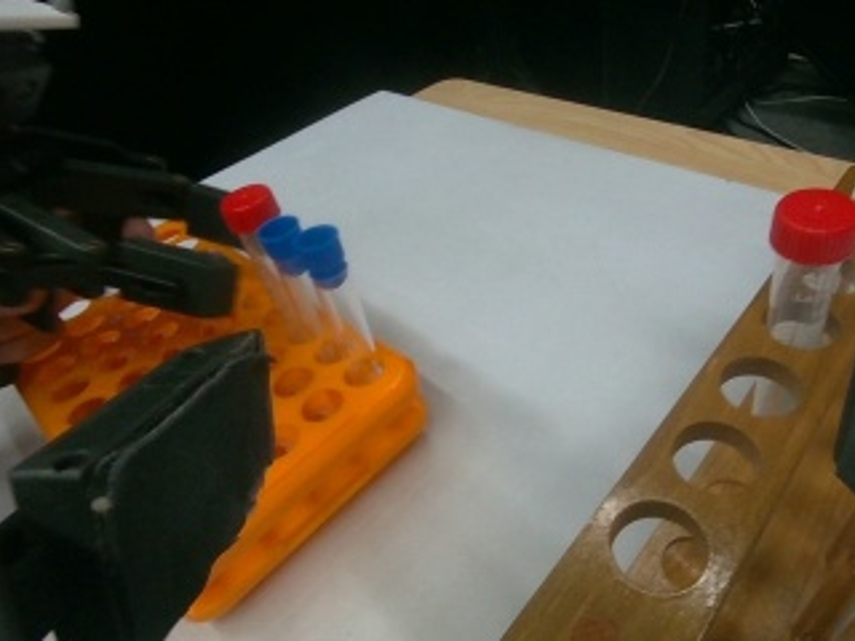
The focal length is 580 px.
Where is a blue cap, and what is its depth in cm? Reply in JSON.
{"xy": [319, 241], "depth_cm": 20.8}
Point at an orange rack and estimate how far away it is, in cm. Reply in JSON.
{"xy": [351, 420], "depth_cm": 22.9}
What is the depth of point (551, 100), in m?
0.595
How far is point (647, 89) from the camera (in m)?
1.499
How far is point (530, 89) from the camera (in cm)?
159.5
